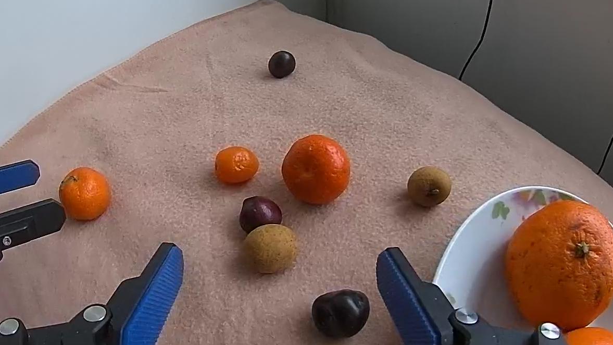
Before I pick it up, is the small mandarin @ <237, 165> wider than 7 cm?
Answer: No
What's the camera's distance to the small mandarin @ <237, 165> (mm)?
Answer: Estimated at 202 mm.
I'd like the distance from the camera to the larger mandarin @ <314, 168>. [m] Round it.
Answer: It's about 0.18 m away.
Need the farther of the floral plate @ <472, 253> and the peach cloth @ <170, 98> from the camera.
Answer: The farther one is the peach cloth.
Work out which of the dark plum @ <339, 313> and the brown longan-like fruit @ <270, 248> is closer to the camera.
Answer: The dark plum is closer.
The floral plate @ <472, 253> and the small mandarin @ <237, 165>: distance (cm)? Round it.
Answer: Around 15 cm, point to point.
